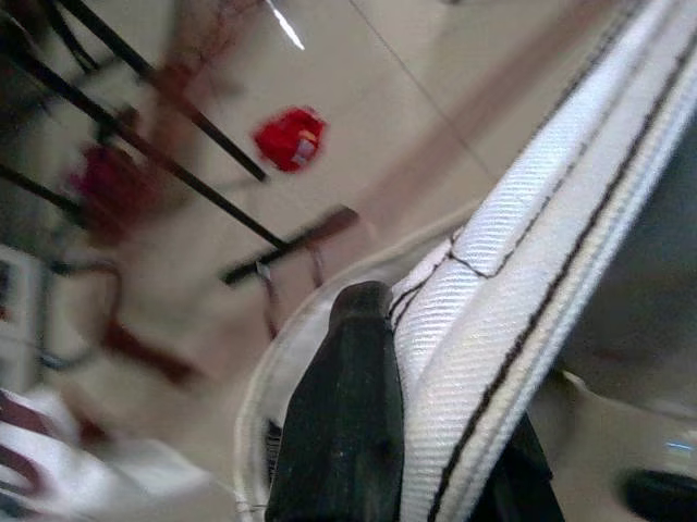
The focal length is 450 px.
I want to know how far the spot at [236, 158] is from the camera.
Maybe 1.079 m.
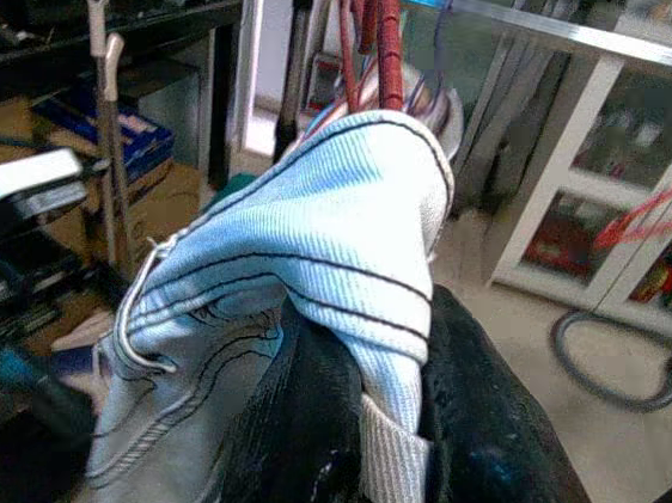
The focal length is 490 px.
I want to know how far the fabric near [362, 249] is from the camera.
Maybe 0.067 m.
